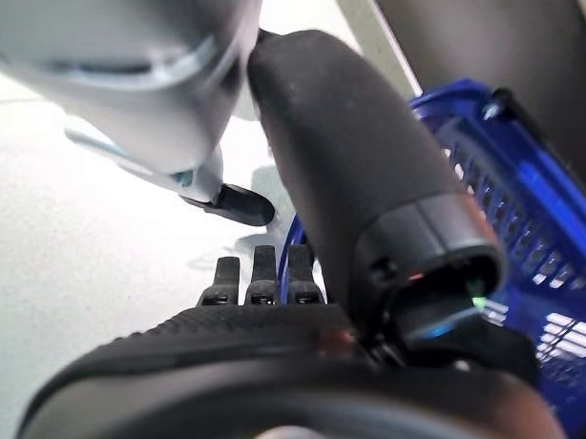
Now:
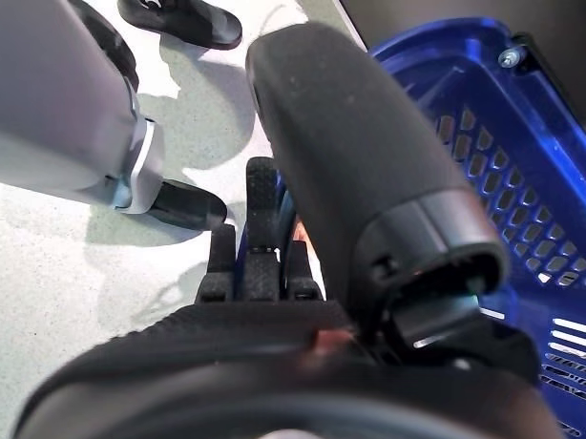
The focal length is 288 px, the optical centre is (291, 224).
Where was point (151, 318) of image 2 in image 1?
hidden
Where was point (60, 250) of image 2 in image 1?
[150, 243]
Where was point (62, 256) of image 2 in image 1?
[151, 248]
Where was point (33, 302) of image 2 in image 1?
[130, 281]
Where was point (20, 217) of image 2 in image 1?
[122, 217]
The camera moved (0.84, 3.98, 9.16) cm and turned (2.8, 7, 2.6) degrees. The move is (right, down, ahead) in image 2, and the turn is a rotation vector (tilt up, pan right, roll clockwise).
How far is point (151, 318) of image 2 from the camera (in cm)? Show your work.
Same point in image 1: hidden, so can't triangulate
Depth ≈ 48.0 cm
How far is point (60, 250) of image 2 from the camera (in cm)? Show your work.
Same point in image 1: (150, 243)
Lens distortion: small
With the camera's turn undone = (150, 243) rotated by (-2.8, -7, -2.6) degrees = (104, 267)
Parallax in x = 104 − 60 = 44 px
Pixels from centre = 104 − 291 = -187 px
Depth = (focal length × move right − pixels from centre × move ahead) ÷ parallax = (288 × 0.84 − (-187) × 9.16) ÷ 44 = (241.92 − (-1712.92)) ÷ 44 = 1954.84 ÷ 44 = 44.4 cm
